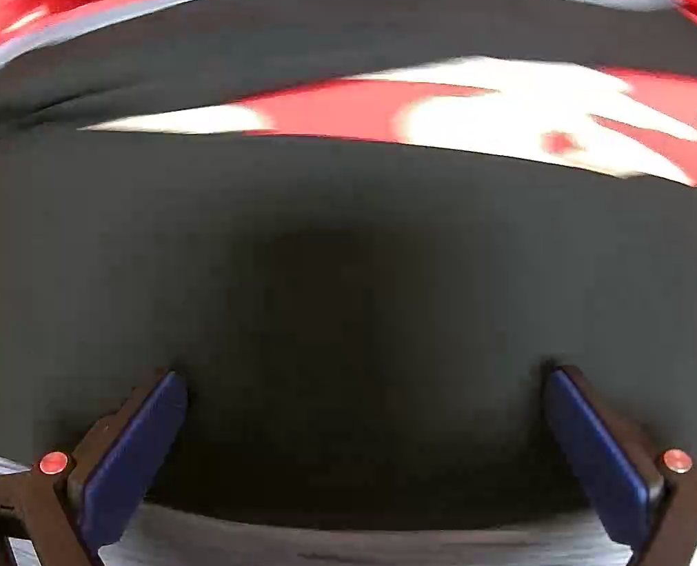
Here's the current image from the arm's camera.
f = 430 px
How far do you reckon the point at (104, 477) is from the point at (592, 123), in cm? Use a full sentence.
In the real scene, the point at (104, 477) and the point at (592, 123) are separated by 20.9 cm, point to point.
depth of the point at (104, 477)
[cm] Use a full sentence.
From where the picture was taken, the point at (104, 477) is about 7.1 cm away.
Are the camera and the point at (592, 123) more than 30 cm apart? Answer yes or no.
no
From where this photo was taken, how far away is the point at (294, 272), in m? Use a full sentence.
The distance between the lens and the point at (294, 272) is 0.133 m.
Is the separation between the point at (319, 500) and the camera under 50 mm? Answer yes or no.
no
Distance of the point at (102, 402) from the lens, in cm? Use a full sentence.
Seen from the camera, the point at (102, 402) lies at a depth of 12.4 cm.
